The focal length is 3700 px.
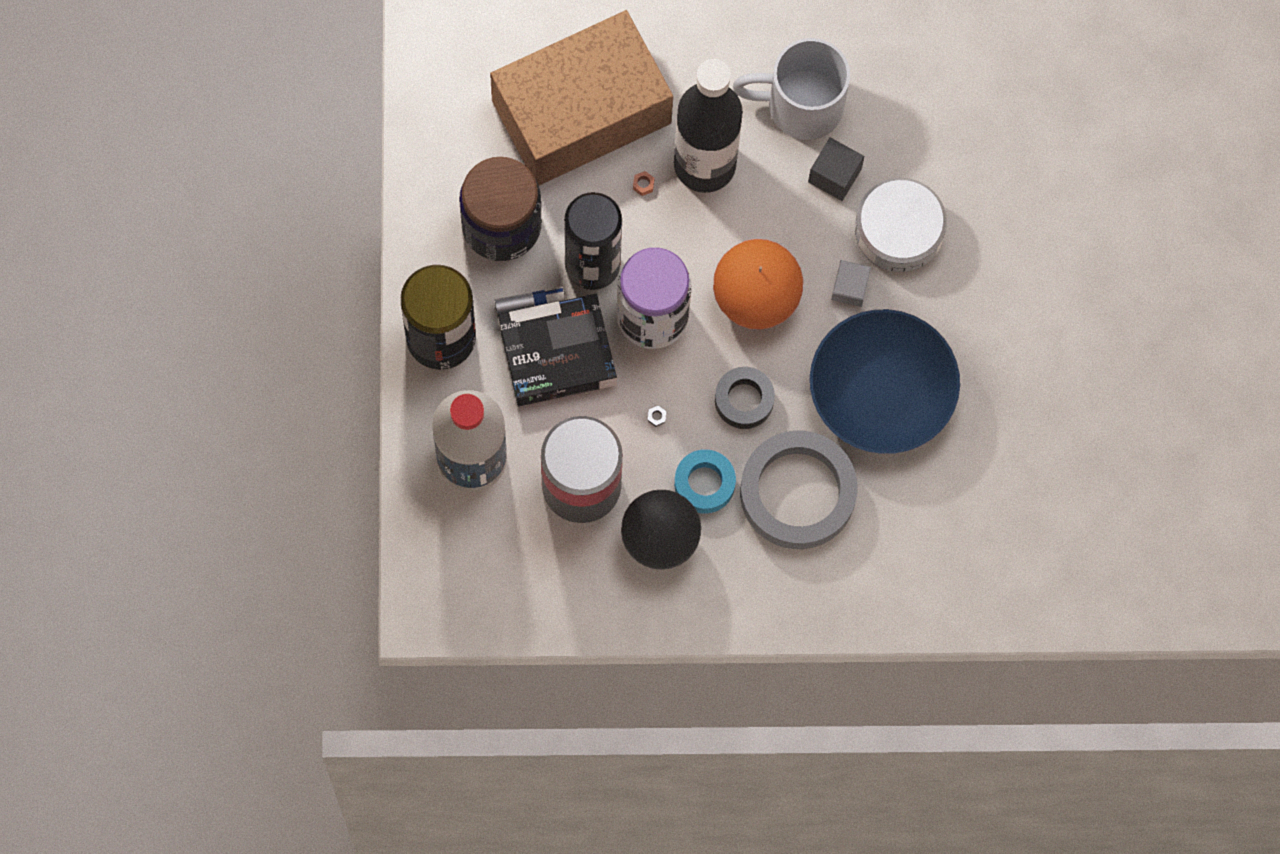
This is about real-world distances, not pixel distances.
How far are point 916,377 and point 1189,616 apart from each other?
337 mm

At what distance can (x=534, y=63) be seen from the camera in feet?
11.392

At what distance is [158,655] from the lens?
13.409 ft

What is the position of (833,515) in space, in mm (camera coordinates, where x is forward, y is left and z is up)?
(3410, -178, -82)

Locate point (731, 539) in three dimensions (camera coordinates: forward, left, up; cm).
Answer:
(342.7, -8.5, -10.4)

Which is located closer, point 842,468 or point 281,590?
point 842,468

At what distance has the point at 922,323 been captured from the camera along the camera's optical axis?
135.92 inches

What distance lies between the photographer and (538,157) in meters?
3.447

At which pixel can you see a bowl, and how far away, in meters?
(884, 381), 3.467 meters

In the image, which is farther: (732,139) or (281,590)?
(281,590)

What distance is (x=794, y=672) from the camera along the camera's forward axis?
4.094m

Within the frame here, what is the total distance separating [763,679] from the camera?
4.091m

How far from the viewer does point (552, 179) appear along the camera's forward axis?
3.520m

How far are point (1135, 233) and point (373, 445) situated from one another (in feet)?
3.355

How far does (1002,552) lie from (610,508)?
14.39 inches

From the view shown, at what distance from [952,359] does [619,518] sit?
343mm

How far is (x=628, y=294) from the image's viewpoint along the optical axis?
132.86 inches
